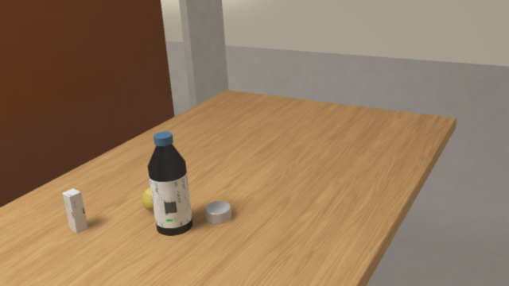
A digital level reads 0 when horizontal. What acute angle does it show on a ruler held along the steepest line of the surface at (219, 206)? Around 0 degrees
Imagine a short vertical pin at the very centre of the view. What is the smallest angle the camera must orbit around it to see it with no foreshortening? Around 23 degrees
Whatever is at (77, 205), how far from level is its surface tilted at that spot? Around 90 degrees
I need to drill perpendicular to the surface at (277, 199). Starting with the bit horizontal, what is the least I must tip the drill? Around 90 degrees
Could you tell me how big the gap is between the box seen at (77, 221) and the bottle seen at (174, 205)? Around 5 in
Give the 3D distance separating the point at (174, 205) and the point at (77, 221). Around 7 in
